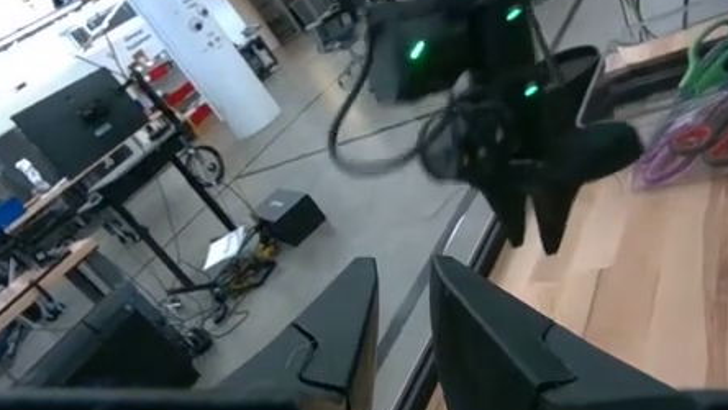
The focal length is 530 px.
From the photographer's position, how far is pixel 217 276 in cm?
334.8

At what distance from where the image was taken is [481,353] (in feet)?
0.249

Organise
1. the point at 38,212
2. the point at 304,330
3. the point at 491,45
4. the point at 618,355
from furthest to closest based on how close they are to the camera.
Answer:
1. the point at 38,212
2. the point at 618,355
3. the point at 491,45
4. the point at 304,330

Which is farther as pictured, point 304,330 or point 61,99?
point 61,99

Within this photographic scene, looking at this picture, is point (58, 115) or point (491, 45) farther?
point (58, 115)

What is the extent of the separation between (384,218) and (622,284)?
8.248 ft

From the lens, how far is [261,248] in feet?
11.563

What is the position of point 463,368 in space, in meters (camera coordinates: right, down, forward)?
(0.015, 0.025, 0.084)

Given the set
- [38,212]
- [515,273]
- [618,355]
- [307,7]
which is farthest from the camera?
[307,7]

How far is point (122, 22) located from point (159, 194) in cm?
170.9

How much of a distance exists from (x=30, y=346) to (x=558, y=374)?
158.39 inches

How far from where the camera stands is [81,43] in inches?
182.24

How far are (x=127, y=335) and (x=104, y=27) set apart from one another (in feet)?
11.162

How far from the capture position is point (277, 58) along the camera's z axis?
566.5 cm

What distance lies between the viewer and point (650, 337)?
0.436 meters

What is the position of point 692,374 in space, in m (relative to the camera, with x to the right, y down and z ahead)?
(0.239, 0.123, 0.392)

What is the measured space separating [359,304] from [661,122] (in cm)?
54.9

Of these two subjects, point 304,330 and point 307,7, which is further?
point 307,7

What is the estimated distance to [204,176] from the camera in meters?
3.508

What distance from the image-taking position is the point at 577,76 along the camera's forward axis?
662 mm

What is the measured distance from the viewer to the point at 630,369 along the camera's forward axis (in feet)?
0.207

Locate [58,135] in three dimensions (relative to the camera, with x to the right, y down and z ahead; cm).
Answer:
(-165.1, -37.6, 280.9)

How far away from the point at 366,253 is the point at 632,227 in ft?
7.533
